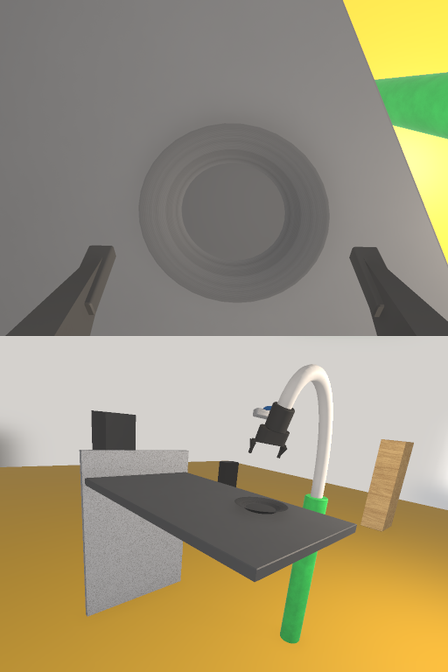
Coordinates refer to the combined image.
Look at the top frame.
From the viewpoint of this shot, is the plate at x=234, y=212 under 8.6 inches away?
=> no
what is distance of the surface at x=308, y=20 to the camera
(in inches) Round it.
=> 10
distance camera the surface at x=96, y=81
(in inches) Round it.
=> 12
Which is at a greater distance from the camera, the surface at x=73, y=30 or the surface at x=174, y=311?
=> surface at x=174, y=311
